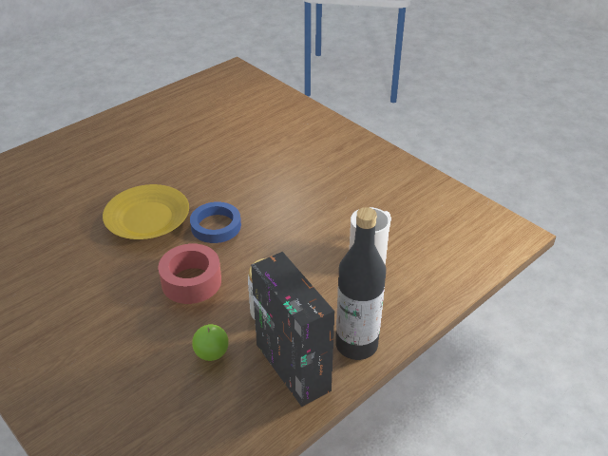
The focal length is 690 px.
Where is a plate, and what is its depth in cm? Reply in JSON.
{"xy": [145, 212], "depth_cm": 150.3}
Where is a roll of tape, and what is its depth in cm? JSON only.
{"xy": [185, 261], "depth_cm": 136.4}
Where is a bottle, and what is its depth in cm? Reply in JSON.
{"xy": [360, 292], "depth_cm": 109.6}
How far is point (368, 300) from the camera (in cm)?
111.0
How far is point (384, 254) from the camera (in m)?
1.34
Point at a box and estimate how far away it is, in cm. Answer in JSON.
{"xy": [294, 327], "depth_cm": 103.1}
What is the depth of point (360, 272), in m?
1.08
